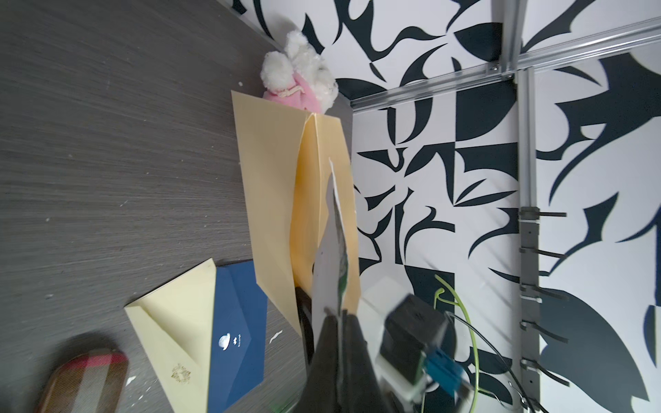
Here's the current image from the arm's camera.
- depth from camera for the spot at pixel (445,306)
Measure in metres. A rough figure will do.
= 0.62
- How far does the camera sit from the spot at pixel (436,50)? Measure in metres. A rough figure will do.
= 0.53
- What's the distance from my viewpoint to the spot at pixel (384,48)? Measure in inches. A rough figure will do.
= 21
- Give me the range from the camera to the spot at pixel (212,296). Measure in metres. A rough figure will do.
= 0.36
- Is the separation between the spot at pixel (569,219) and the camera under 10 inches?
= No.
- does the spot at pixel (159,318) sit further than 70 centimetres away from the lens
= No.
